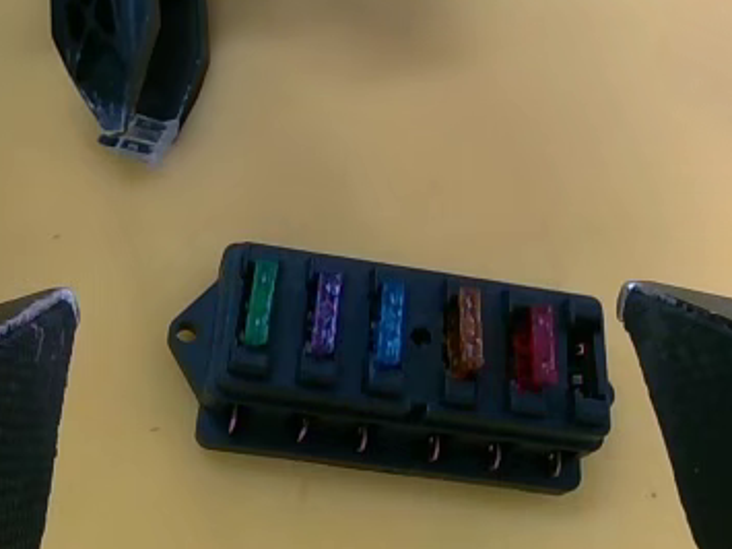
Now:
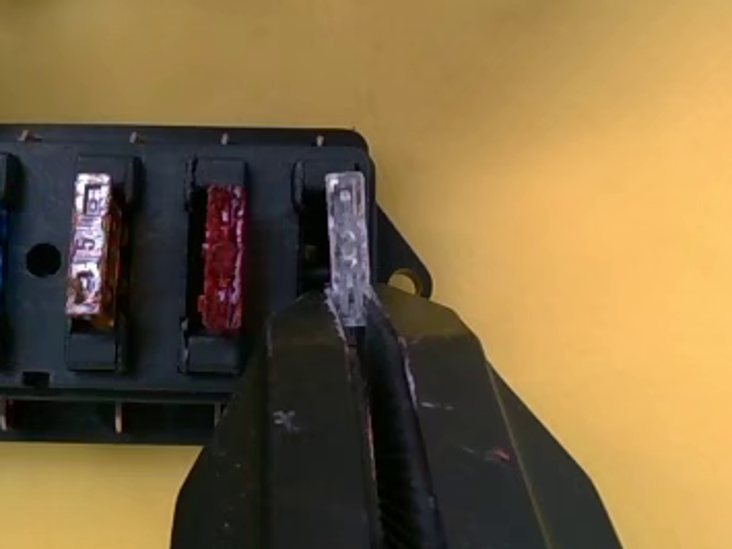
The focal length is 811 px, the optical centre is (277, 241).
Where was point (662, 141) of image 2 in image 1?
hidden
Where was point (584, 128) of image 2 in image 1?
hidden
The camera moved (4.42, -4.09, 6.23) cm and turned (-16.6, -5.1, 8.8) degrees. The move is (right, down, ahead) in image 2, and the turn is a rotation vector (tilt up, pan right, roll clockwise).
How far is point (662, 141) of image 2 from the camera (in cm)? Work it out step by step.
In image 1: hidden, so can't triangulate
Depth by eye ~ 14.4 cm
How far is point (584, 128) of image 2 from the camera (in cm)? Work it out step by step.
In image 1: hidden, so can't triangulate
Depth by eye ~ 14.3 cm
